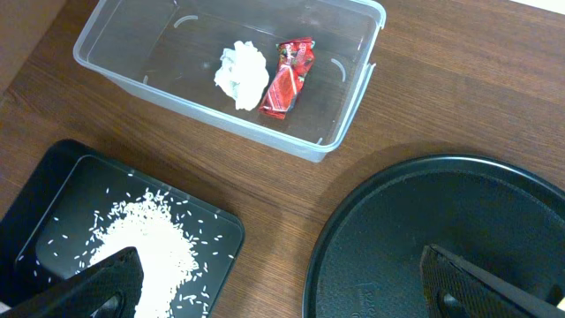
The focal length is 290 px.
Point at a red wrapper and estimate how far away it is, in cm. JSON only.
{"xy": [295, 49], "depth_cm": 38.9}
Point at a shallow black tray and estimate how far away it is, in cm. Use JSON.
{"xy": [465, 203], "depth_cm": 35.1}
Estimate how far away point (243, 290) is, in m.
0.339
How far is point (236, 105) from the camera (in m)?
0.377
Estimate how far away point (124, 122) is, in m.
0.403
